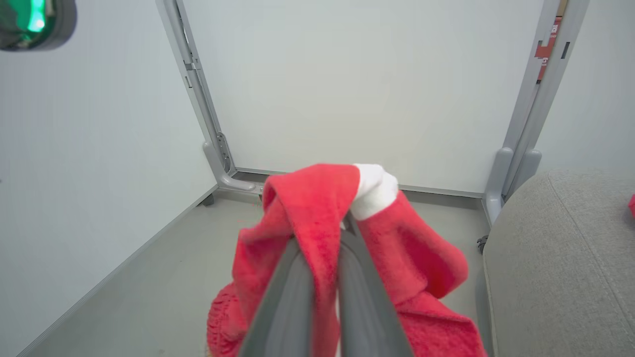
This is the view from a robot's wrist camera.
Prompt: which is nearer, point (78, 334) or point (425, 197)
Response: Point (78, 334) is the nearer one.

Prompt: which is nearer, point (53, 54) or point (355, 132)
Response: Point (53, 54) is the nearer one.

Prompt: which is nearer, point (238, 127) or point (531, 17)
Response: Point (531, 17) is the nearer one.

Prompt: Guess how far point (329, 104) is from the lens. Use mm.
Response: Approximately 756 mm.

